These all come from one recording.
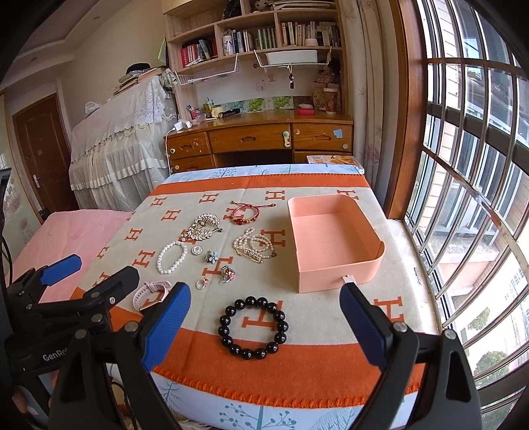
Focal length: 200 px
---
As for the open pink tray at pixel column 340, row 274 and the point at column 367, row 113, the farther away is the point at column 367, row 113.
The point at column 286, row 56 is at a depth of 87.5 centimetres.
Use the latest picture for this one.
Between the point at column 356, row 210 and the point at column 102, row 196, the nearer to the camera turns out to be the point at column 356, row 210.
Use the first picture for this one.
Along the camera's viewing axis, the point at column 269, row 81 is 123.9 centimetres out.
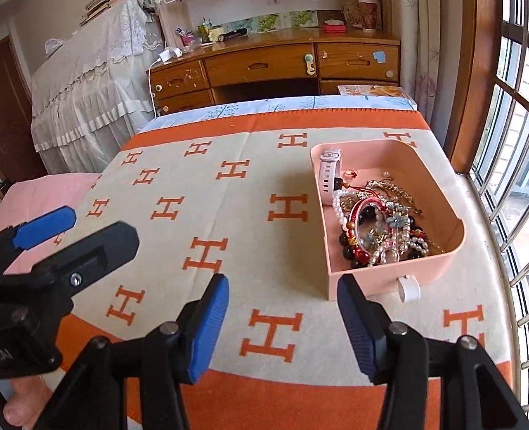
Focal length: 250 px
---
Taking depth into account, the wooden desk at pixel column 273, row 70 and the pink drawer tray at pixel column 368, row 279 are 99.0 centimetres apart.
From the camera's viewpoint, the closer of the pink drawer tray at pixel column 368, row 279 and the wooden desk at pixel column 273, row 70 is the pink drawer tray.
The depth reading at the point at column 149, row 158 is 45.9 centimetres.
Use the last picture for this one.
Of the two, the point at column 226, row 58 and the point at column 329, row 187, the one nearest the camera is the point at column 329, row 187.
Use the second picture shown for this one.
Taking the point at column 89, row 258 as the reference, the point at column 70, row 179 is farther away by 74.0 centimetres.
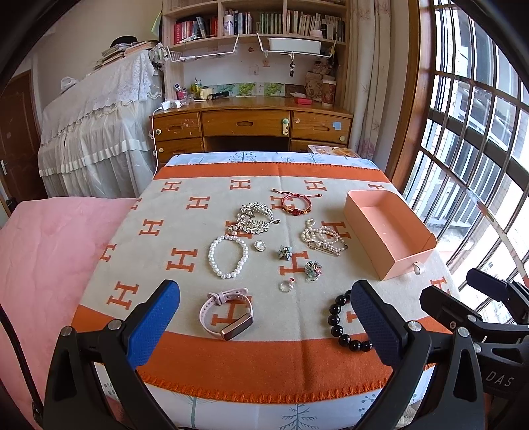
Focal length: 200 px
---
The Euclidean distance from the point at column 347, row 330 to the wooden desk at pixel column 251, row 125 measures 104.7 centimetres.
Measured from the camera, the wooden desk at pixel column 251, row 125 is 100.7 centimetres away.
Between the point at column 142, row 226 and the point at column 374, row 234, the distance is 41.6 centimetres.
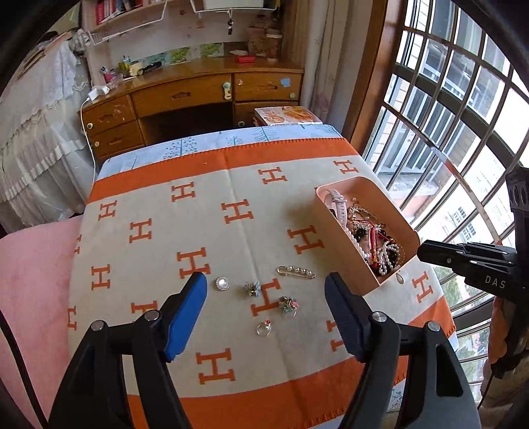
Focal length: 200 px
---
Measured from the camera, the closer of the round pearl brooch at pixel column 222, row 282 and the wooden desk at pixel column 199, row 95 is the round pearl brooch.
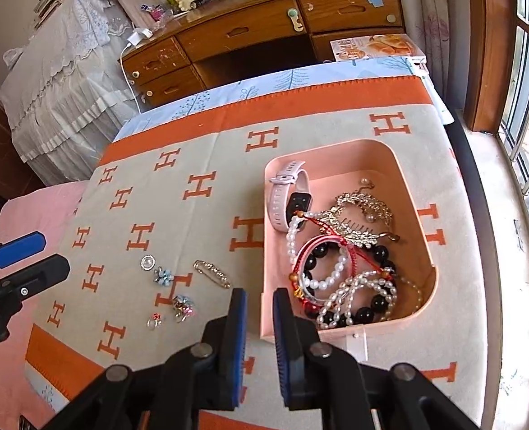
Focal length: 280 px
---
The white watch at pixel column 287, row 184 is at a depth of 24.0 centimetres.
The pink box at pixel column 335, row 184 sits 28.8 centimetres from the camera.
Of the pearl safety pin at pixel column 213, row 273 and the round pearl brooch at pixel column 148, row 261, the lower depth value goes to the pearl safety pin.
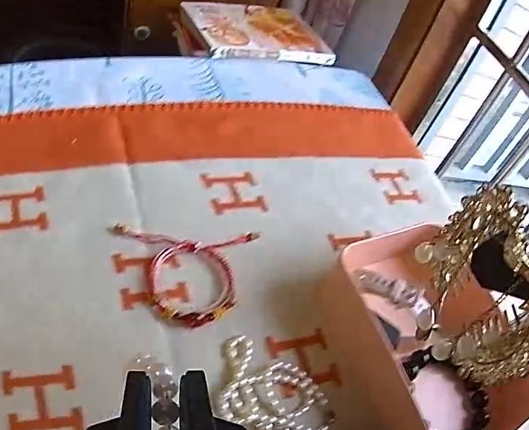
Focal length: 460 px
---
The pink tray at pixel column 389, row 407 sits 27.7 centimetres from the camera.
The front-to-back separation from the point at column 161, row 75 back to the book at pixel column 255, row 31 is 31.8 centimetres.
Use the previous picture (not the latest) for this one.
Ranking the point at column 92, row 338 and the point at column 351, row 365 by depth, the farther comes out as the point at column 92, row 338.
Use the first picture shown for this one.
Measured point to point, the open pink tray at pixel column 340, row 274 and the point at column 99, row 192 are 199.0 centimetres apart.
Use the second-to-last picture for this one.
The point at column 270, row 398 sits 19.5 centimetres from the camera.
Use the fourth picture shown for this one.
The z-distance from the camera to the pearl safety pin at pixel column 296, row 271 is 27.5 centimetres.
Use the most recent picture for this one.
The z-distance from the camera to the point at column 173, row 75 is 45.8 centimetres.
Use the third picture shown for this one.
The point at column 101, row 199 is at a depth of 65.7 centimetres.
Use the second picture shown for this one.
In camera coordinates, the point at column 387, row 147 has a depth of 28.2 centimetres.
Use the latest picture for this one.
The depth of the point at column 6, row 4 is 86.0 centimetres.
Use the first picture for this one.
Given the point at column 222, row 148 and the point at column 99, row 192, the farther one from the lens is the point at column 99, row 192.
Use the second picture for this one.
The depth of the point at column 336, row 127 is 39.7 centimetres.
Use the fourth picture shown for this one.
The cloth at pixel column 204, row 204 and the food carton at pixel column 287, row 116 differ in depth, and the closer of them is the cloth.
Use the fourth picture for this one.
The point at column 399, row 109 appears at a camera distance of 58.9 centimetres.
